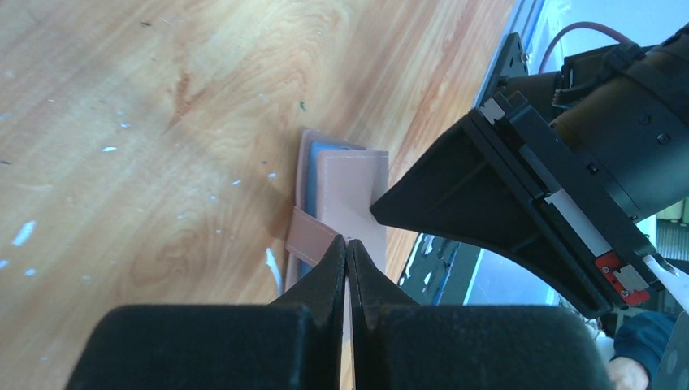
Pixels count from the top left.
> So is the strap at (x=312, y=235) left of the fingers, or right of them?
Hmm, left.
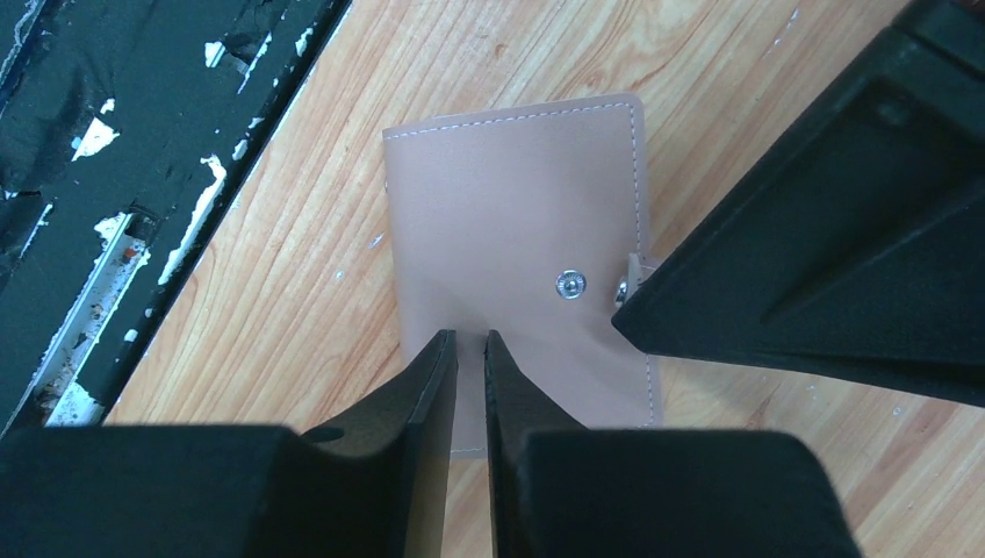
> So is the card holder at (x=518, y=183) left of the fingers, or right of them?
Hmm, right.
